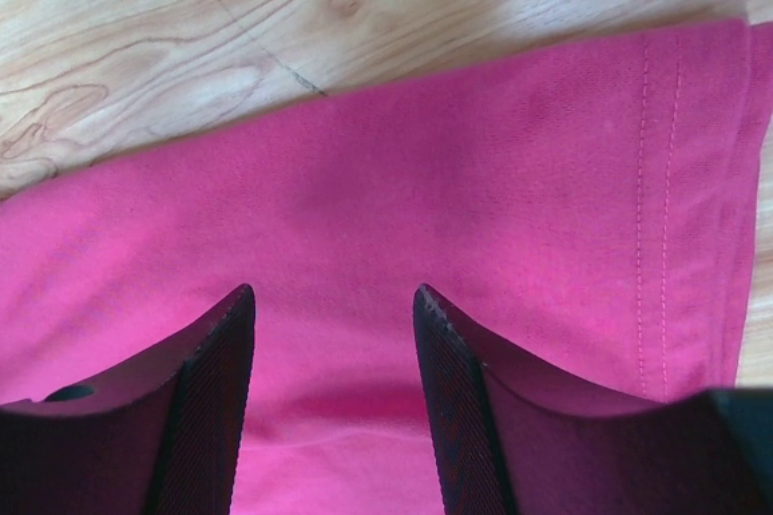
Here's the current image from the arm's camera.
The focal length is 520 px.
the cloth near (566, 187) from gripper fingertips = 7.5cm
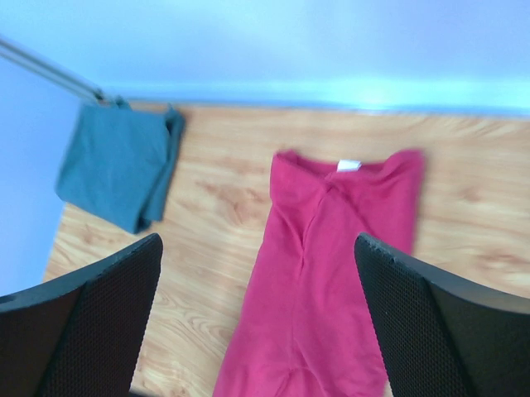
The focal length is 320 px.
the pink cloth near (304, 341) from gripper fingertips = 27.7cm
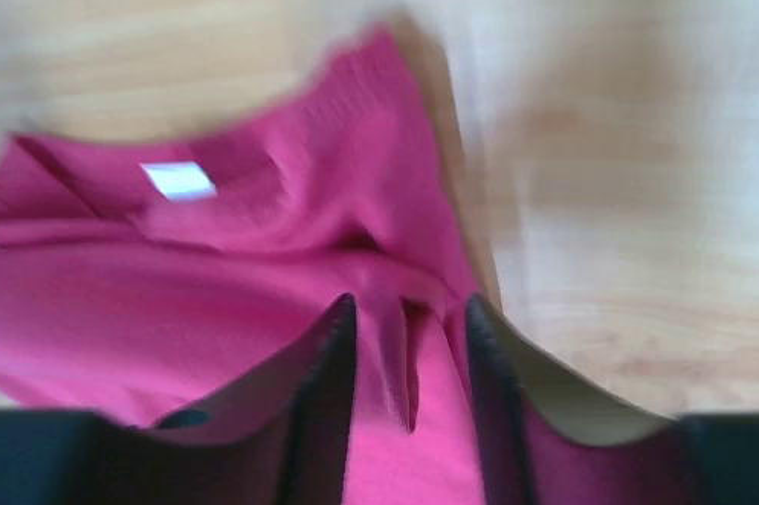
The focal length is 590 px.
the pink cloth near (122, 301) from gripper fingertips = 9.1cm
